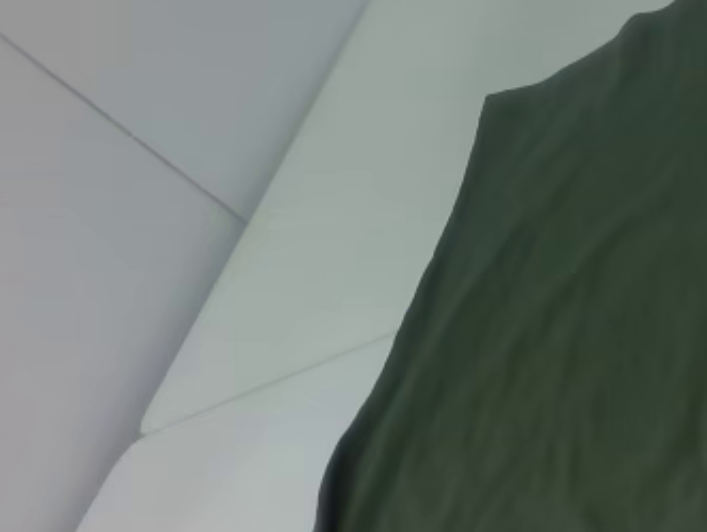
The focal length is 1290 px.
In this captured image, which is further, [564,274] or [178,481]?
[178,481]

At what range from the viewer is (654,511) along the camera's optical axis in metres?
0.454

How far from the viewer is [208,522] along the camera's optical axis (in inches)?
31.31

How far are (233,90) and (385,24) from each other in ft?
0.506

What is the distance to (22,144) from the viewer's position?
1.048 metres

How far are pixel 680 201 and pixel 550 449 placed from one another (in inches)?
5.04

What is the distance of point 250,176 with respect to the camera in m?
1.167

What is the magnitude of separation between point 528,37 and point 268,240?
0.307 m

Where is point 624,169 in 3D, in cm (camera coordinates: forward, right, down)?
(62.7, 13.3, -4.7)

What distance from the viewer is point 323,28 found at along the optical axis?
4.072 feet

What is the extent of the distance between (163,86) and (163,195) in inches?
3.76

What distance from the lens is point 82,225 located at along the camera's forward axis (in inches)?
41.98

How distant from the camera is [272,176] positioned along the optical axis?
117.8 cm

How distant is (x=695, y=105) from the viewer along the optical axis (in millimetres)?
610

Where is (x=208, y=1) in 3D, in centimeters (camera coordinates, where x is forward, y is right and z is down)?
(117.1, -12.8, -23.6)

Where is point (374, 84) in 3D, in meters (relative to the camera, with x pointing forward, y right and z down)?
(1.102, 0.018, -0.154)

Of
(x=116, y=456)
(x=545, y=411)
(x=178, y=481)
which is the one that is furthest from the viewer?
(x=116, y=456)

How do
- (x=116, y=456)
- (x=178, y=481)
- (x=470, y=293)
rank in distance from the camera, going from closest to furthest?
(x=470, y=293) < (x=178, y=481) < (x=116, y=456)

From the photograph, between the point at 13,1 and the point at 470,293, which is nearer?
the point at 470,293

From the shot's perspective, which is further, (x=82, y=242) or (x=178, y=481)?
(x=82, y=242)

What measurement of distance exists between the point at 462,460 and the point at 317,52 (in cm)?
71.4

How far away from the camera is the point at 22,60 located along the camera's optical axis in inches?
41.71

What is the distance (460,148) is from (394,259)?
0.089 m
